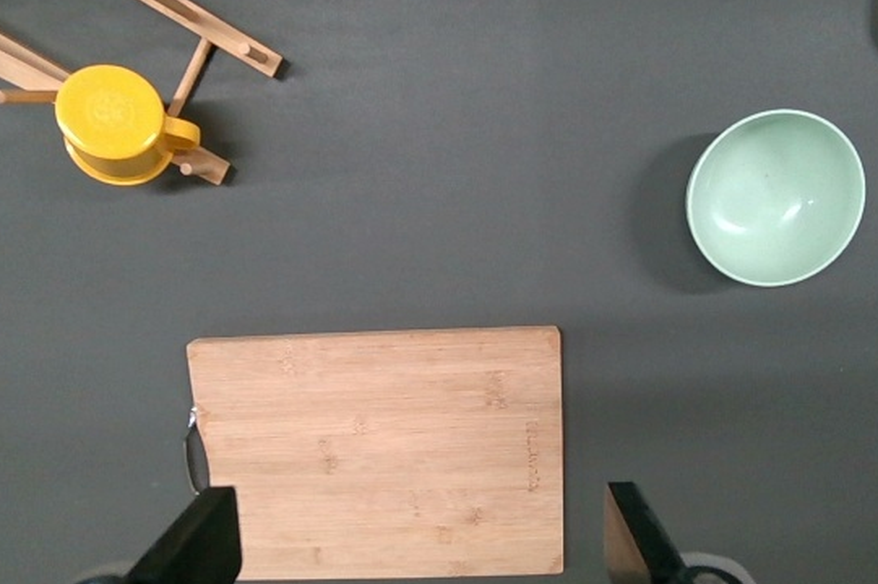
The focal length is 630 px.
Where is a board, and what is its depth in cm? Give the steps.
Location: (382, 455)
Edge pixels: (208, 461), (560, 449)
Span in the image = √((560 - 208)² + (461 - 449)²) = 352 px
Real span ≈ 32.3 cm
Distance from the camera = focal length · real span / span in the image = 630 · 32.3 / 352 = 57.8 cm
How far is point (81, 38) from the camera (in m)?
0.52
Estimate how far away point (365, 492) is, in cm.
58.0
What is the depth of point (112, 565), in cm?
61.6
